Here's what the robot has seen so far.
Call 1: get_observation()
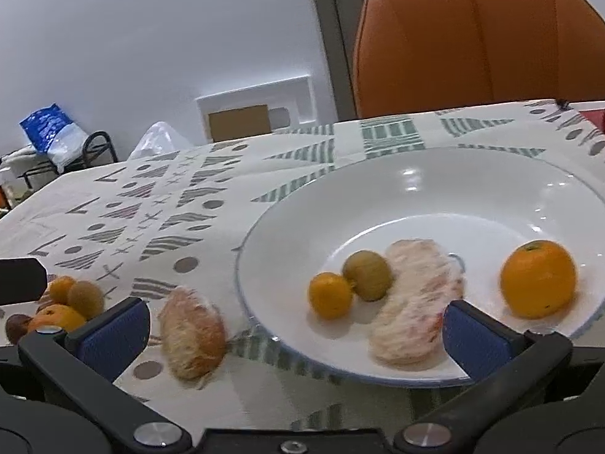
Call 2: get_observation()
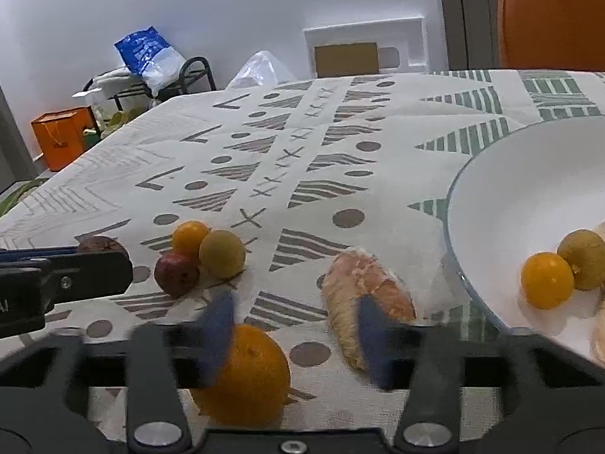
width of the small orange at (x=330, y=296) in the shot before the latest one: 0.023 m
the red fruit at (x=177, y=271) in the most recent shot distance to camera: 0.242 m
